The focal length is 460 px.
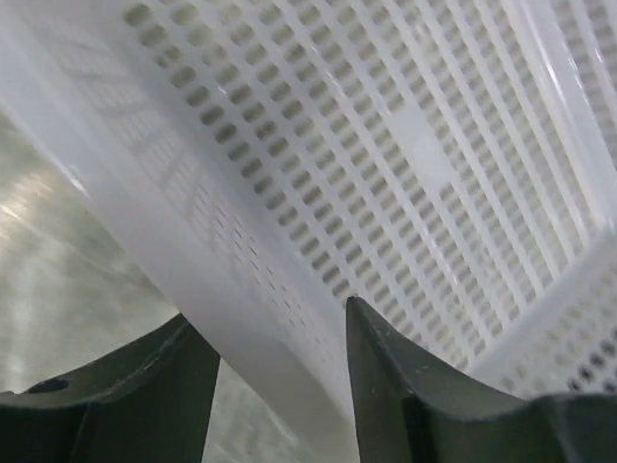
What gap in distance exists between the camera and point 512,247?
271 millimetres

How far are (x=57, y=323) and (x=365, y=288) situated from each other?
144 millimetres

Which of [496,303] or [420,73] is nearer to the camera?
[420,73]

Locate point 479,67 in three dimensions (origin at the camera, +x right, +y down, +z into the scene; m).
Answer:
(0.089, -0.085, 0.242)

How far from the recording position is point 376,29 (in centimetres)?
21.8

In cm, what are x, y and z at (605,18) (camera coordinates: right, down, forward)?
(14.2, -10.2, 22.2)

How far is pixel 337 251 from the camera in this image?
0.743 feet

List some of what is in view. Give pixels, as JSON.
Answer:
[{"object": "flat white mesh tray", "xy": [421, 144]}]

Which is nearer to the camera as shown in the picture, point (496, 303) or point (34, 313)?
point (34, 313)

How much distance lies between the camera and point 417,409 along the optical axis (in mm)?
62

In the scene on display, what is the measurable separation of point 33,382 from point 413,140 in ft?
0.684

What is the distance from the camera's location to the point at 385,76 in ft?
0.731

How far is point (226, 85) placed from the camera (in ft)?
0.642

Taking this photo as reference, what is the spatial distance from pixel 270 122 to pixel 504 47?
13.6 centimetres

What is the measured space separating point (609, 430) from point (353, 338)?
0.103 meters

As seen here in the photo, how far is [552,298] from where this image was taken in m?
0.288

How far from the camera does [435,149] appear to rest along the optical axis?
240mm

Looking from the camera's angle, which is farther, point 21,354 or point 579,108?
point 579,108
